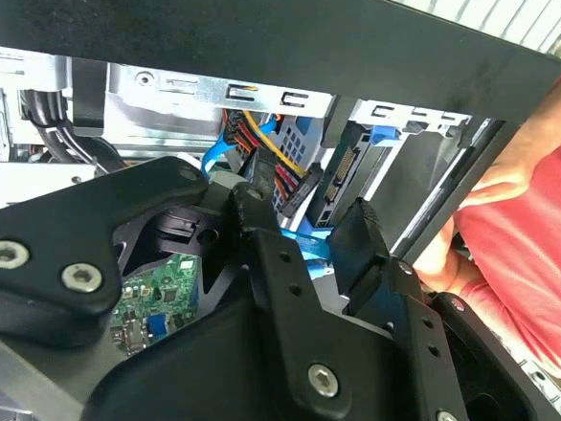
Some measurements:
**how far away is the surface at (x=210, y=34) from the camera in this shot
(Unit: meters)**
Estimated at 0.113 meters.

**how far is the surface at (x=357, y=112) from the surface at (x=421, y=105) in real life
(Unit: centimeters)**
About 3.2 centimeters, straight-line.

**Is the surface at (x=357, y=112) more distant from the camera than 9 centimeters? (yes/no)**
yes

